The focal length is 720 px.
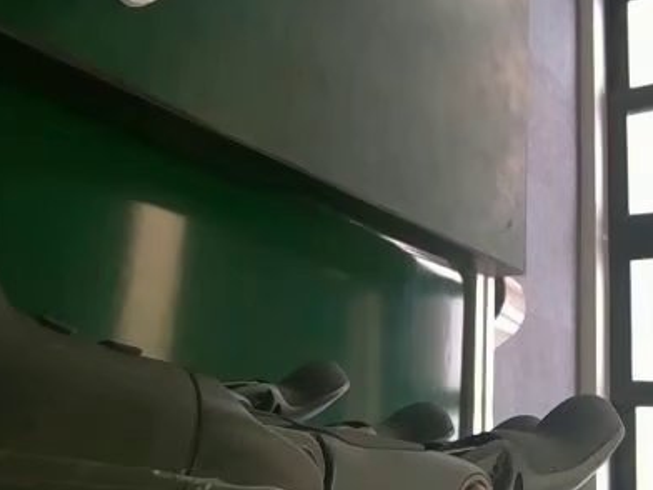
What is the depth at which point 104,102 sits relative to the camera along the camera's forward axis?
344 millimetres

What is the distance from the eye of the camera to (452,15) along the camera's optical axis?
545 mm

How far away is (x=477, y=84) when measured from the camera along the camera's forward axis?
566 mm

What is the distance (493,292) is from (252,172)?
33.6cm

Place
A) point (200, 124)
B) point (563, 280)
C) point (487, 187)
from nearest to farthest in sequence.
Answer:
point (200, 124)
point (487, 187)
point (563, 280)

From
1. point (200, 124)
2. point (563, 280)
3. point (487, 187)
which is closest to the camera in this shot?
point (200, 124)

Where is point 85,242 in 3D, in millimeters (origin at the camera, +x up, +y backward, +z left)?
(1, -368, 115)

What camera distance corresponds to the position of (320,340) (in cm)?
49.1

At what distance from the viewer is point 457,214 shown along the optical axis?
524 mm

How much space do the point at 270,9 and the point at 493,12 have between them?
0.281 meters

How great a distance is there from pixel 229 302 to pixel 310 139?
107mm

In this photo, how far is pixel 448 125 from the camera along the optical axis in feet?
1.728

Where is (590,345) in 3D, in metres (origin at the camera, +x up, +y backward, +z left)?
(-0.313, -2.134, -0.817)

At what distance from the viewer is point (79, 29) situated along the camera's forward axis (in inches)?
12.17

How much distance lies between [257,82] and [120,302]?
0.132 meters

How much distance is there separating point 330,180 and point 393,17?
13.9cm

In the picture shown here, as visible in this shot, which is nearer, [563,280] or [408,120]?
[408,120]

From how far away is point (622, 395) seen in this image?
2289 millimetres

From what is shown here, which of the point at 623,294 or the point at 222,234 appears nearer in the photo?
the point at 222,234

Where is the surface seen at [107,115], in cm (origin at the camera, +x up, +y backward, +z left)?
(6.2, -36.0, 10.3)

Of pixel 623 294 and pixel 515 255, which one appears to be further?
pixel 623 294

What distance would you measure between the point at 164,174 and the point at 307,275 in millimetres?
125

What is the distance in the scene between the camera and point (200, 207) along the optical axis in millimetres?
420
